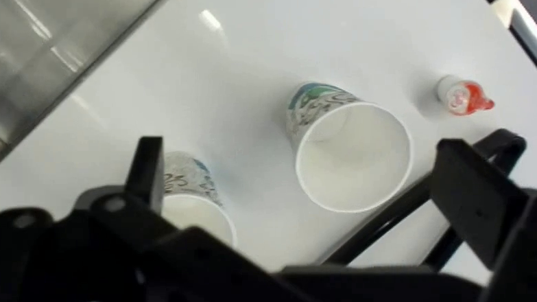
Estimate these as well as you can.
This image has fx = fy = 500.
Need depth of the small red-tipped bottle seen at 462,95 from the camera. 45.0cm
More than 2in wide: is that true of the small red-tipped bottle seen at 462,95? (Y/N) N
